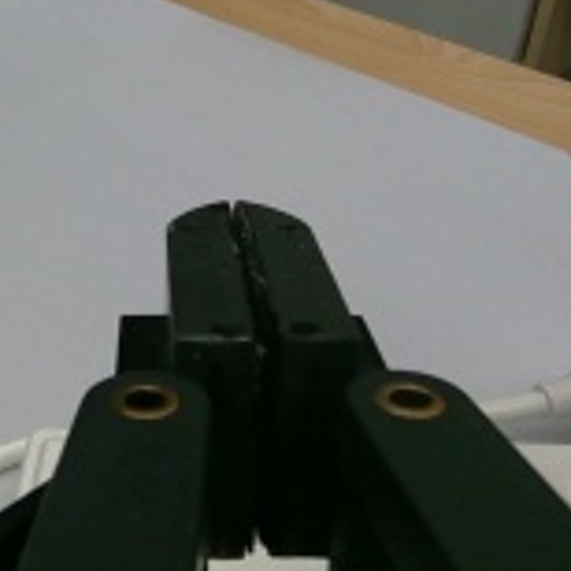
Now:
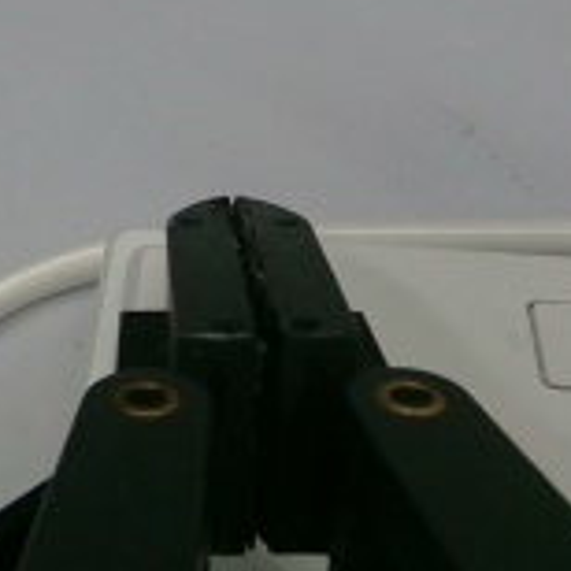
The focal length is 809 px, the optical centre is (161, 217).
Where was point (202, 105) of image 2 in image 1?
[99, 341]
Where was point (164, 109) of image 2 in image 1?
[75, 344]
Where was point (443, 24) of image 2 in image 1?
hidden
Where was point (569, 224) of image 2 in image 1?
hidden
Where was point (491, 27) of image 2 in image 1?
hidden
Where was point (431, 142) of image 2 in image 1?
hidden
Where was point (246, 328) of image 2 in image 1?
on the gripper
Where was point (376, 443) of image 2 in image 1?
on the gripper
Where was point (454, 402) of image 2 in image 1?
on the gripper
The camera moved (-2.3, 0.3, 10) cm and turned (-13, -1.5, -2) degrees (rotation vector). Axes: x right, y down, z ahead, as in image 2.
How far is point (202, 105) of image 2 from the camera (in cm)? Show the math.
In image 1: (99, 341)
Lens distortion: small
Without the rotation = (99, 341) rotated by (13, 1.5, 2) degrees = (120, 155)
Disparity in x = 120 - 202 = -82 px
Pixels from centre = 120 - 161 = -41 px
Depth = (focal length * move right - pixels from centre * move ahead) / disparity = (809 * (-2.3) - (-41) * 10) / (-82) = (-1860.7 - (-410)) / (-82) = -1450.7 / (-82) = 17.7 cm
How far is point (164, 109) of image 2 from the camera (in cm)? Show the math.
In image 1: (75, 344)
Lens distortion: small
Without the rotation = (75, 344) rotated by (13, 1.5, 2) degrees = (96, 157)
Disparity in x = 96 - 164 = -68 px
Pixels from centre = 96 - 161 = -65 px
Depth = (focal length * move right - pixels from centre * move ahead) / disparity = (809 * (-2.3) - (-65) * 10) / (-68) = (-1860.7 - (-650)) / (-68) = -1210.7 / (-68) = 17.8 cm
